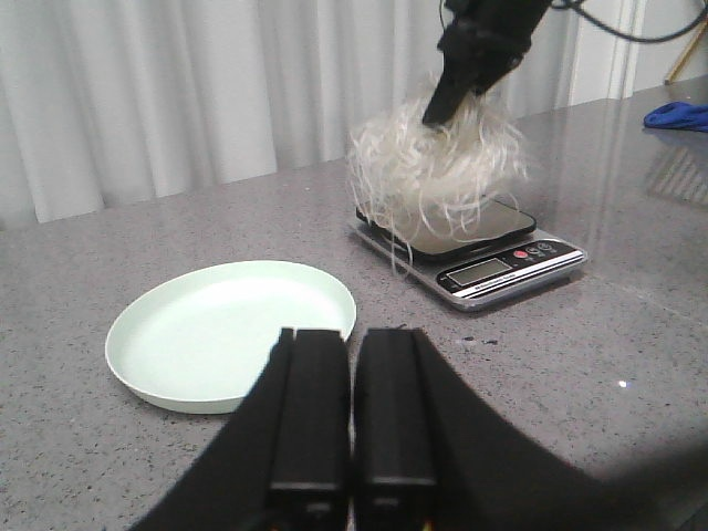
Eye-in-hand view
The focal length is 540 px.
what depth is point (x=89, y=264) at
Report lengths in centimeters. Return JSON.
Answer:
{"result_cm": 56.7}
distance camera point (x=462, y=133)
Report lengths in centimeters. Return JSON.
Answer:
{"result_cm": 45.6}
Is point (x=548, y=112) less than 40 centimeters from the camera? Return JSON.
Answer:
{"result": false}
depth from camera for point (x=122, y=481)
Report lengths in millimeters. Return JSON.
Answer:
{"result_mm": 308}
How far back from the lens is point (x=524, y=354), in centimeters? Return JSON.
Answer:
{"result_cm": 39.2}
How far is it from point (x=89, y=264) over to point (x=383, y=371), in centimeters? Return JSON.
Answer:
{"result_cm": 54.6}
